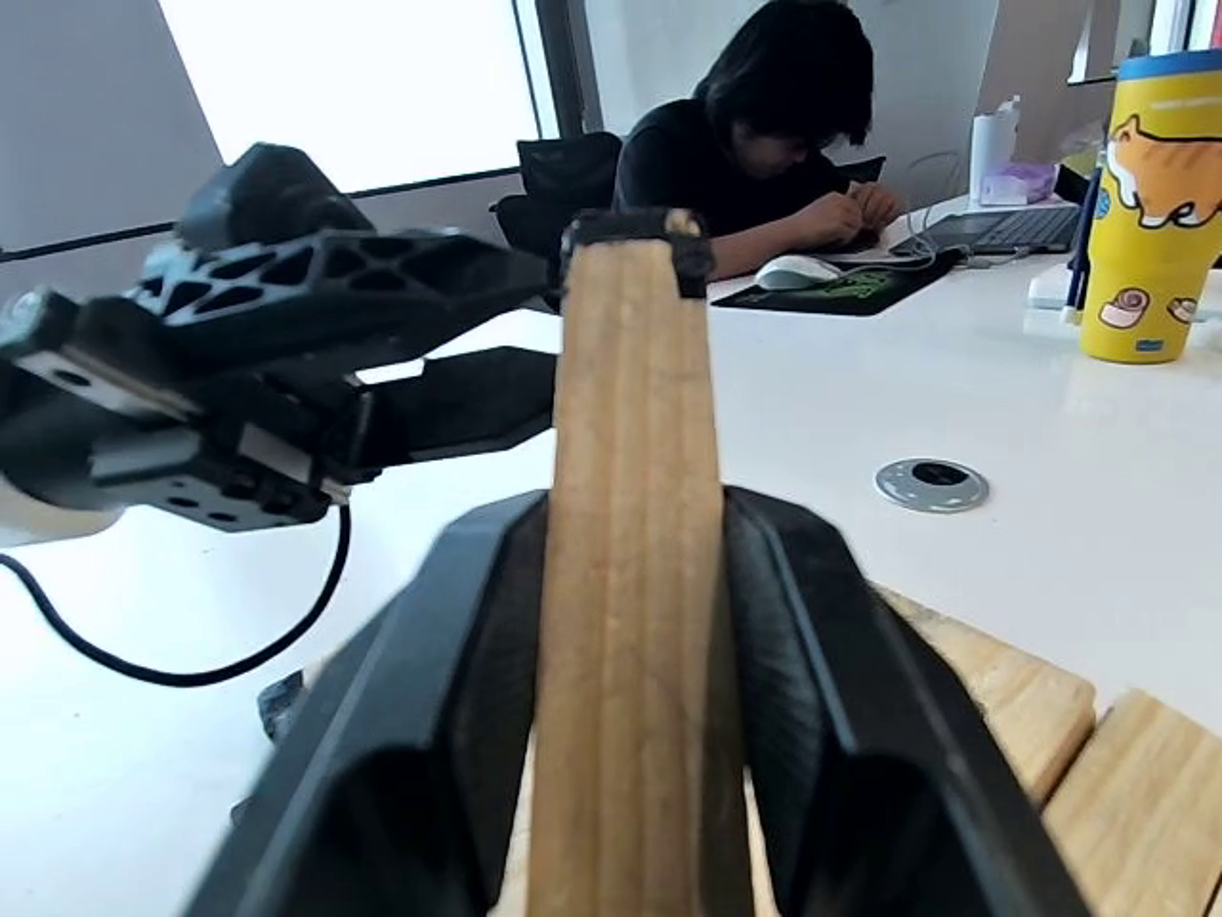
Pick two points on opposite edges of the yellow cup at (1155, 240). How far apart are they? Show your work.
Real size ≈ 20.7 cm
Edges: (1139, 364), (1180, 54)
Size in pixels = √((1180 - 1139)² + (364 - 54)²) = 313 px
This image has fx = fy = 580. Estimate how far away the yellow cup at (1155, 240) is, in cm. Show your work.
Depth = focal length · real size / size in pixels = 580 · 20.7 / 313 = 38.4 cm
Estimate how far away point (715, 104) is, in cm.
97.6
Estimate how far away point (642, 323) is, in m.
0.110
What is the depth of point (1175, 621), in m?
0.227
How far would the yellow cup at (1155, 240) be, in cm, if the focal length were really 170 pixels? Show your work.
Depth = focal length · real size / size in pixels = 170 · 20.7 / 313 = 11.2 cm
